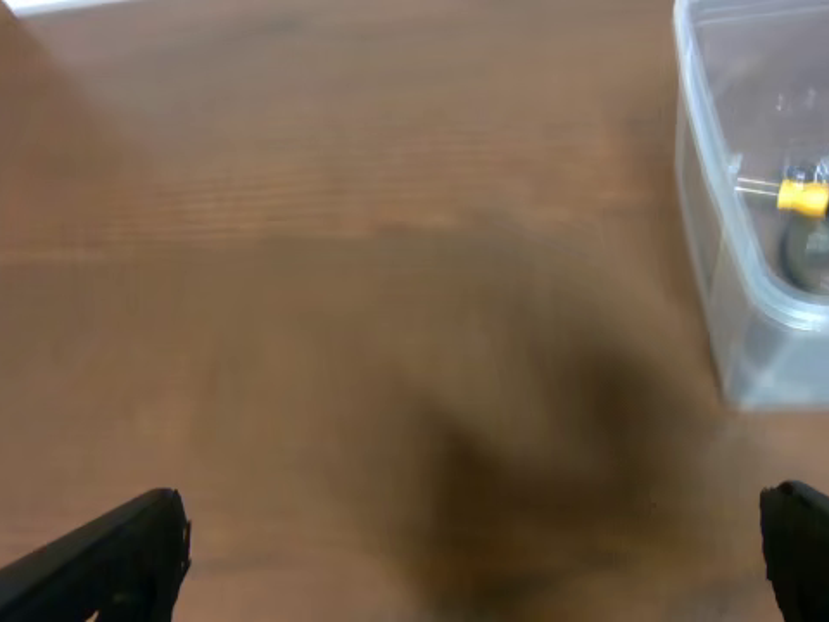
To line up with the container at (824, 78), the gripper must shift right.
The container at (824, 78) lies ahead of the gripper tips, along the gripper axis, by 31.2 cm.
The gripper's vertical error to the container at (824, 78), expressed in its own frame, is 5.0 cm up.
